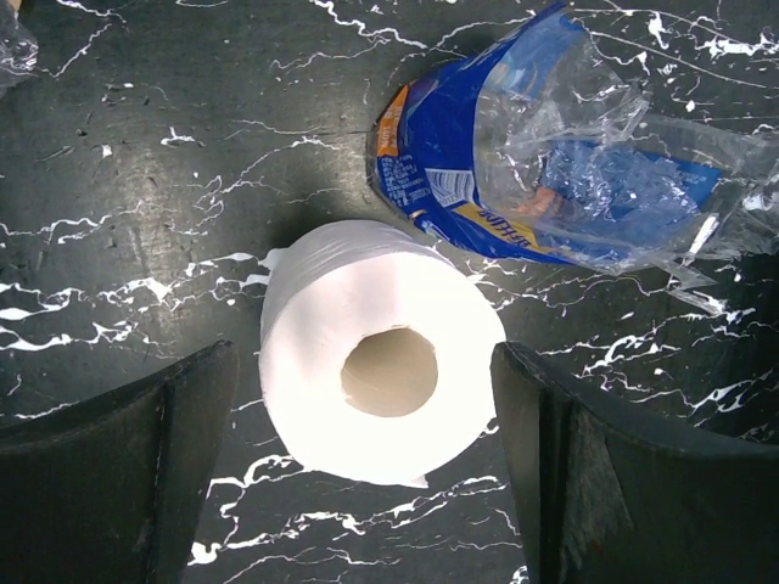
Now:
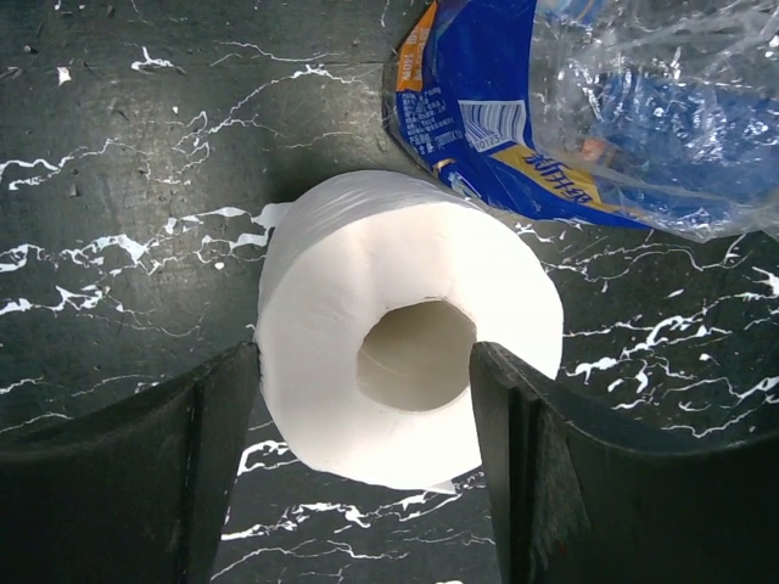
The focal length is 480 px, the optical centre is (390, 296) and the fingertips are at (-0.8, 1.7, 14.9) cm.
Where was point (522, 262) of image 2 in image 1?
[468, 300]
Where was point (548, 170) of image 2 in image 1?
[496, 222]
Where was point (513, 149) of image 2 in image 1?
[467, 205]
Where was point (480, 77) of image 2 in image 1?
[439, 150]
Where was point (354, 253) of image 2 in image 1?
[335, 293]
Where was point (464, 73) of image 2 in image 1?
[428, 146]
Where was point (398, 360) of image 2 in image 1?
[375, 377]
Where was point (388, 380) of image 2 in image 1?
[367, 393]
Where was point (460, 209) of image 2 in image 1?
[417, 257]
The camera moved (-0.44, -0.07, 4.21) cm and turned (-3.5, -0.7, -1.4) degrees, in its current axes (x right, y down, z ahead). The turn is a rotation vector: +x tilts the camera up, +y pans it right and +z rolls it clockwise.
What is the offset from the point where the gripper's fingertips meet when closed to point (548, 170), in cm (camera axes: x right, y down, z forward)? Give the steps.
Match in image 1: (496, 222)
Lens distortion: small
With the camera's turn undone = (496, 222) rotated by (3.5, 0.7, 1.4) degrees = (506, 194)
Disparity in x = 506 - 548 = -42 px
Pixels from centre = 506 - 390 = 116 px
Depth = (focal length · move right - pixels from centre · move ahead) / disparity = (480 · (-0.44) - 116 · 4.21) / (-42) = (-211.2 - 488.36) / (-42) = -699.56 / (-42) = 16.7 cm
Right of the camera = (x - centre x) · depth / focal length = (548 - 390) · 16.7 / 480 = 5.5 cm
Down from the camera = (y - centre y) · depth / focal length = (170 - 296) · 16.7 / 480 = -4.4 cm
Offset = (right, down, depth) - fingertips = (5.5, -4.4, 16.7) - (-0.8, 1.7, 14.9) = (6.3, -6.1, 1.8) cm
If I closed now, would that point be between the fingertips? no
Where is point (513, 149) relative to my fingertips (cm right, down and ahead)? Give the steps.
Match in image 1: (467, 205)
Lens distortion: small
With the camera's turn undone = (467, 205) rotated by (3.5, 0.7, 1.4) degrees = (477, 176)
Disparity in x = 477 - 513 = -36 px
Pixels from centre = 477 - 390 = 87 px
Depth = (focal length · move right - pixels from centre · move ahead) / disparity = (480 · (-0.44) - 87 · 4.21) / (-36) = (-211.2 - 366.27) / (-36) = -577.47 / (-36) = 16.0 cm
Right of the camera = (x - centre x) · depth / focal length = (513 - 390) · 16.0 / 480 = 4.1 cm
Down from the camera = (y - centre y) · depth / focal length = (149 - 296) · 16.0 / 480 = -4.9 cm
Offset = (right, down, depth) - fingertips = (4.1, -4.9, 16.0) - (-0.8, 1.7, 14.9) = (4.9, -6.6, 1.1) cm
If I closed now, would that point be between the fingertips? no
